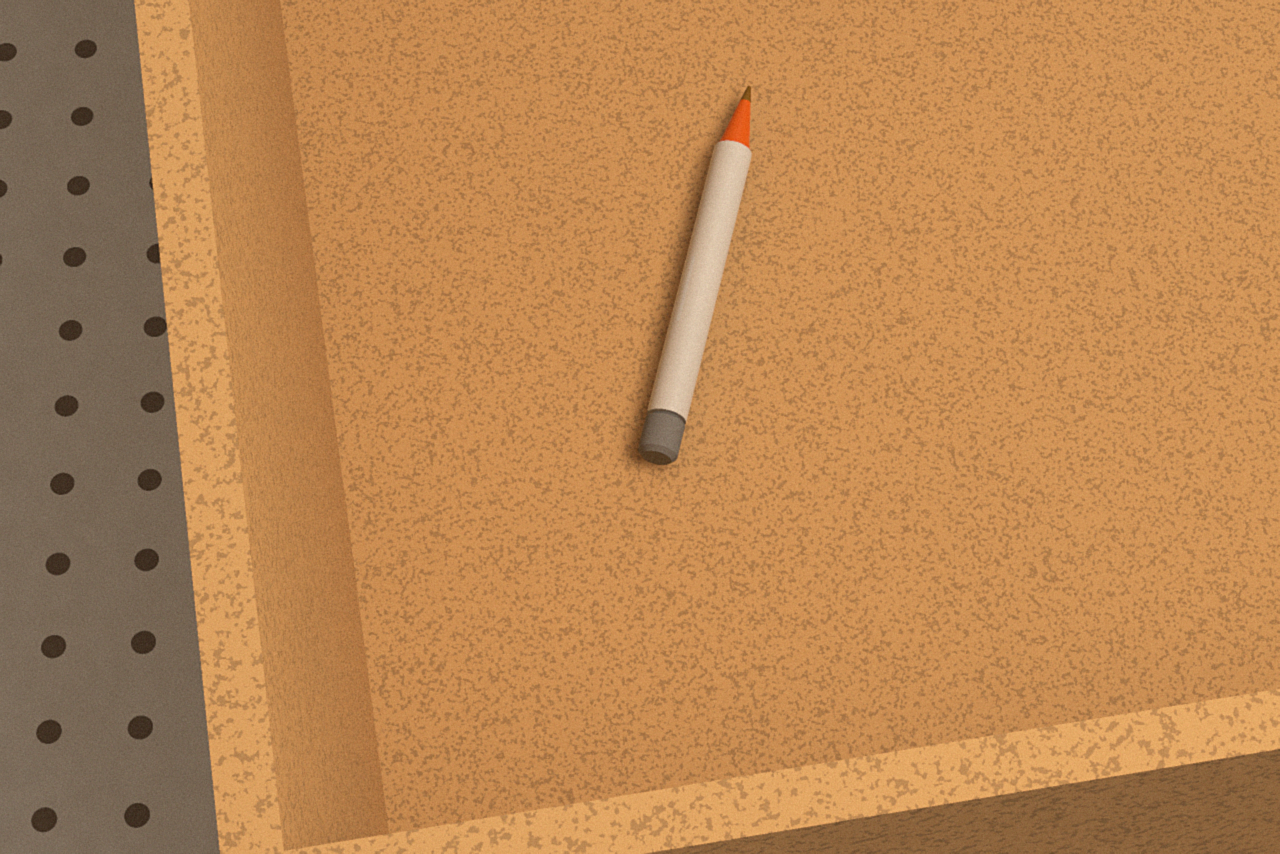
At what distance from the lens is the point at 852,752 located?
18.86 inches

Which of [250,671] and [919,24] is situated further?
[919,24]

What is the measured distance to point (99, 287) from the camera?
20.71 inches

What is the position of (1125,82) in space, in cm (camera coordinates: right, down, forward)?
(10.4, -7.4, 54.5)

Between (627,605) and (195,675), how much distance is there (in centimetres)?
8.4

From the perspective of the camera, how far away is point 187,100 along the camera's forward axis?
0.936 feet

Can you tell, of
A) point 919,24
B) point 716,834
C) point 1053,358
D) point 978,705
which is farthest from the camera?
point 919,24

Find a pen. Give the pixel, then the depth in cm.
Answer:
(697,291), 51.3 cm

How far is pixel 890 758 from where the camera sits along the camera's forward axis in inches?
9.91

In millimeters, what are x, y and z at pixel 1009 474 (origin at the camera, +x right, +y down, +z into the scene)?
(73, 9, 504)

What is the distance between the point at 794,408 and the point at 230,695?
26.8cm

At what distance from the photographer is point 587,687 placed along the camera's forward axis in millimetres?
485

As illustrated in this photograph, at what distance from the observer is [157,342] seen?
1.707 ft

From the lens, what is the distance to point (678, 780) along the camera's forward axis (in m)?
0.48

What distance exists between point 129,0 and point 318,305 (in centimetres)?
9.4

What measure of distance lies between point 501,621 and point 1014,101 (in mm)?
160

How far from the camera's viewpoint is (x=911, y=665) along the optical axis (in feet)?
1.60

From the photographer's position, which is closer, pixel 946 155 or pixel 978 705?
pixel 978 705
